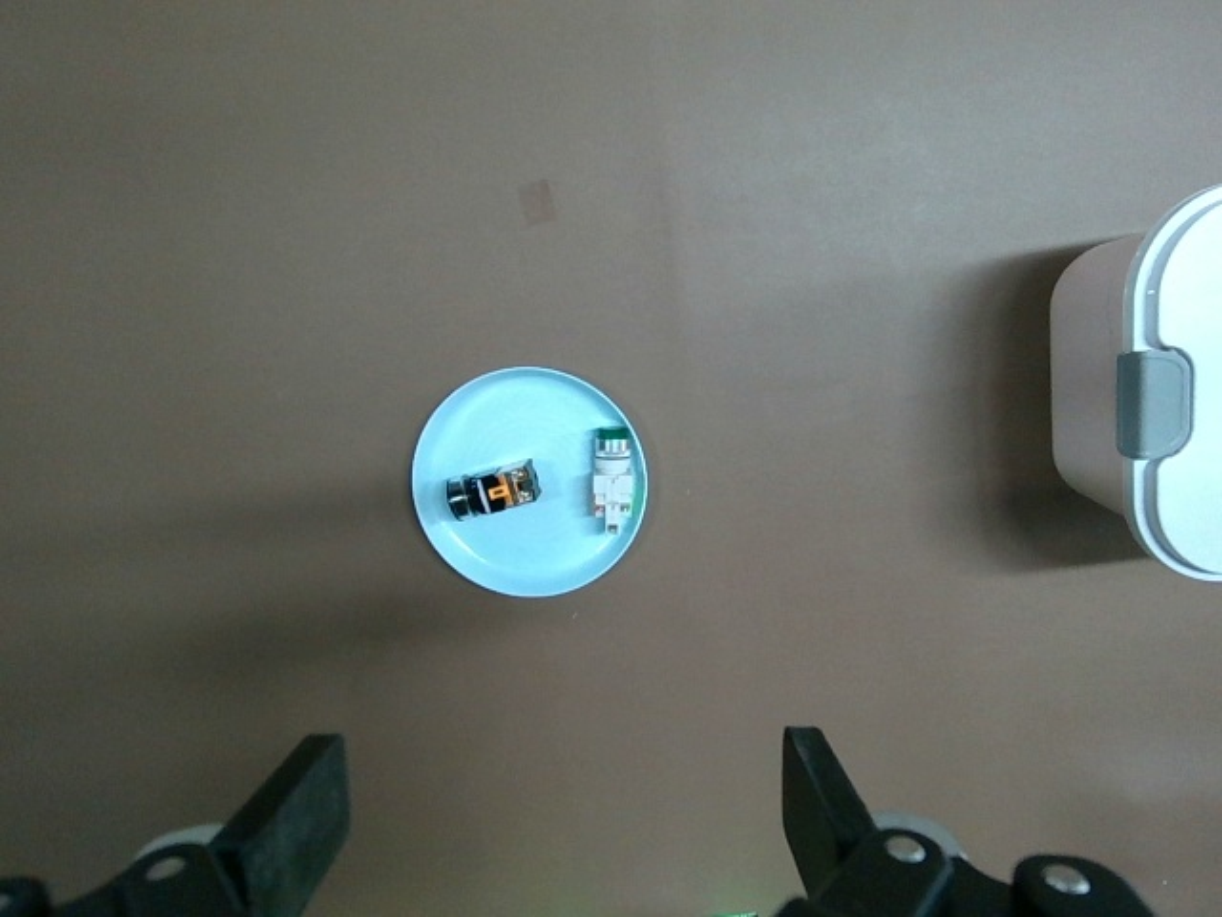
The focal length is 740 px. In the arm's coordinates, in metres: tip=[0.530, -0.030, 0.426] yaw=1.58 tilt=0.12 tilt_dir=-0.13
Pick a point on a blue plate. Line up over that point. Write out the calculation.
Blue plate: pixel (518, 558)
Spot straight below the gripper: (612, 439)
Error right in the picture: about -0.080 m
Error up in the picture: about -0.100 m
Picture right, in the arm's axes = (cos(yaw), sin(yaw)) = (cos(1.58), sin(1.58)) = (-0.009, 1.000)
Picture up, in the arm's axes = (-sin(yaw), cos(yaw)) = (-1.000, -0.009)
Move = error right * picture right + error up * picture up = -0.080 * (-0.009, 1.000) + (-0.100) * (-1.000, -0.009) = (0.101, -0.079) m
Target = tip + move = (0.530, -0.030) + (0.101, -0.079) = (0.631, -0.109) m
Length of the move = sqrt(0.101^2 + (-0.079)^2) = 0.128 m
Lined up before moving (within 0.02 m)? 0.128 >= 0.02, so no
